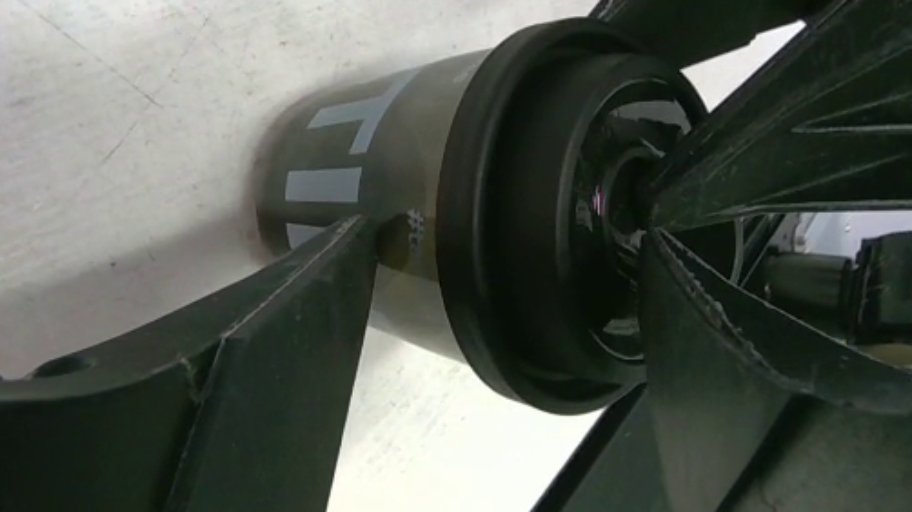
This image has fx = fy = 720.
Which would survive longer if the image were gradually cropped from the right: the takeout coffee located at 378,177 or the lid located at 558,242? the takeout coffee
Coming at the takeout coffee located at 378,177 from the side opposite the lid located at 558,242: is that the left or right in the camera image? left
